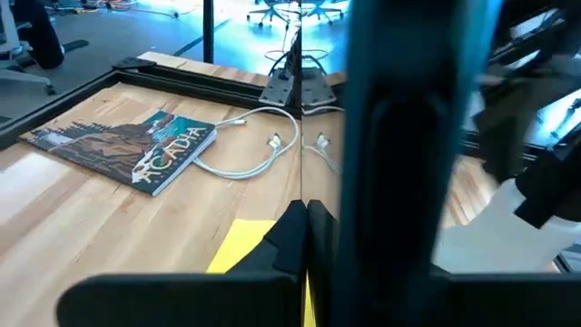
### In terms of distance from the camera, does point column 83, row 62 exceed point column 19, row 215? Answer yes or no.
Yes

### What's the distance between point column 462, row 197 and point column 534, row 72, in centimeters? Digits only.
29.5

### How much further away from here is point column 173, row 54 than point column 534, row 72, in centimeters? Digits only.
269.3

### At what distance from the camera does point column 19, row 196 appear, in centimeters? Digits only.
32.5

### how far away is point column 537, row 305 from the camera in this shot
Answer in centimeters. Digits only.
3.6

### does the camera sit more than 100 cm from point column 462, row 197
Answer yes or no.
No

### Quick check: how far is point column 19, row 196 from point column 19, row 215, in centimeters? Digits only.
3.1

